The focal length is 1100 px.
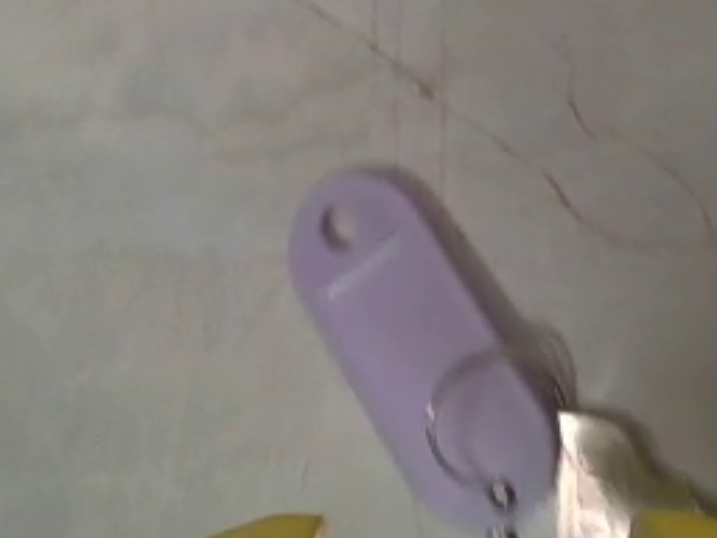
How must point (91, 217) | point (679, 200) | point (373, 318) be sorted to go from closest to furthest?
point (679, 200) → point (373, 318) → point (91, 217)

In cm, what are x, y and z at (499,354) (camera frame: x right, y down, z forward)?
(1.8, 1.0, 13.6)

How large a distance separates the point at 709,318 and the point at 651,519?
1.65 inches

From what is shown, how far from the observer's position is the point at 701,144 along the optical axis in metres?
0.121

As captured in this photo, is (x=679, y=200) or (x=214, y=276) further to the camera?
(x=214, y=276)

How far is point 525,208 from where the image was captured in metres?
0.133

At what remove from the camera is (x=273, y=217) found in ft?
0.495

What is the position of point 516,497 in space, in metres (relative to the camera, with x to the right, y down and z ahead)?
(0.020, 0.028, 0.137)

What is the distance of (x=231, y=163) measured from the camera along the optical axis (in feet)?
0.502

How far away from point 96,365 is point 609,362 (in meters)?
0.079

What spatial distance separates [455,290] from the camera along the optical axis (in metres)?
0.138

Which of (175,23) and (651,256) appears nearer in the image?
(651,256)

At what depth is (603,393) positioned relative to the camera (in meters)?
0.131

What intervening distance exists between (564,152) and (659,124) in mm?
12

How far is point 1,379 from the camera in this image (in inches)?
7.04

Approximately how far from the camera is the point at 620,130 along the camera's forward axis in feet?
0.413

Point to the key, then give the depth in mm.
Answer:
[415,343], 142 mm

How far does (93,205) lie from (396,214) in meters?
0.050
